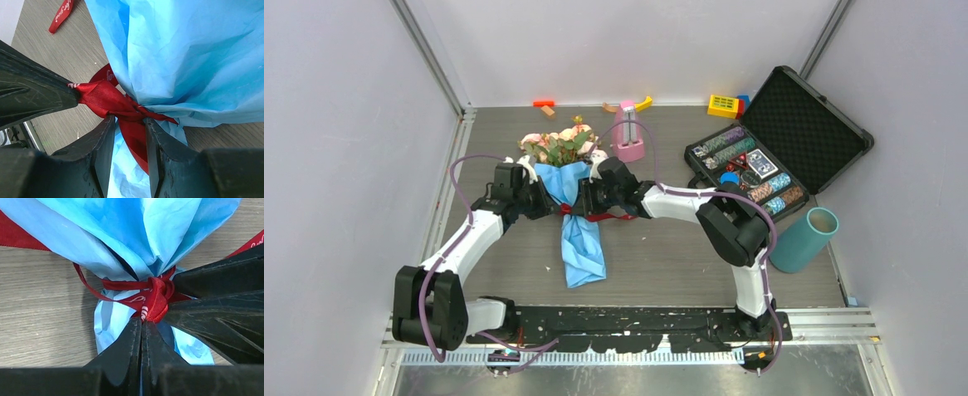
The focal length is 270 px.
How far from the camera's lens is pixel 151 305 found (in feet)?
0.507

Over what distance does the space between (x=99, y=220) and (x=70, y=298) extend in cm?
8.2

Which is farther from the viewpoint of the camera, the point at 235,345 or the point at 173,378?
the point at 235,345

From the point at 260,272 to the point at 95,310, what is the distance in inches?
4.97

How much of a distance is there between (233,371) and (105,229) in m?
0.131

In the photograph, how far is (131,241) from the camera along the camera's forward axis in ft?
0.524

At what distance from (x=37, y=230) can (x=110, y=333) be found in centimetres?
9.3

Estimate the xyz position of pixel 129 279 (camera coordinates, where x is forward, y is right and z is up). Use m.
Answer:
(0.173, -0.001, 0.012)

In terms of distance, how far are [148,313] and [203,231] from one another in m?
0.076

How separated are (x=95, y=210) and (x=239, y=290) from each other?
10.7 centimetres

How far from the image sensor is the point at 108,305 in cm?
20.4

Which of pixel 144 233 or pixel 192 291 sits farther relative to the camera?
pixel 192 291

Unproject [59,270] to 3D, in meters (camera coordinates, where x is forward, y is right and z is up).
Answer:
(0.210, -0.055, 0.021)

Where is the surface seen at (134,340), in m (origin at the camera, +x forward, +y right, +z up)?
(0.107, 0.001, -0.017)

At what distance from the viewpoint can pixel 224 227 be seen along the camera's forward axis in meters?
0.282

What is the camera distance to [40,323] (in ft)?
0.699

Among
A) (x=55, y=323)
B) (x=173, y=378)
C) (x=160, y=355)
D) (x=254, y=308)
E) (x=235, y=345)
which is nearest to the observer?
(x=173, y=378)

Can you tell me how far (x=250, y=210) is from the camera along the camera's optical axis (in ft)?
0.965

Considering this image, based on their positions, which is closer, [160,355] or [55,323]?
[160,355]

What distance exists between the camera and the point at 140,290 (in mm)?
172

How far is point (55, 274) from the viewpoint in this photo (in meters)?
0.209

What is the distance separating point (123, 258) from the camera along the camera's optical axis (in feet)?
0.511

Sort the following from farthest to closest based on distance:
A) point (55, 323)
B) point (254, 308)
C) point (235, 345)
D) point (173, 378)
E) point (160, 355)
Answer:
point (55, 323) > point (235, 345) > point (254, 308) > point (160, 355) > point (173, 378)
